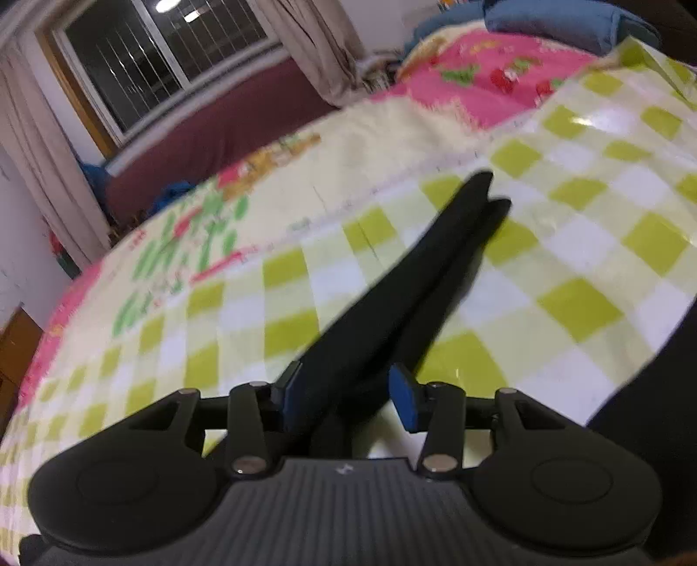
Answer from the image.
[request] what is distance between the point at <162, 156> and the point at <113, 133>
Report lengths in m.
[reply] 0.982
[request] Is the point at <288, 552> nearer the camera than the point at <113, 133>, or is it the reverse?
[reply] point at <288, 552>
[request] What is the distance between the point at <288, 552> and the point at <261, 174>, measured point to point in m?
[reply] 0.717
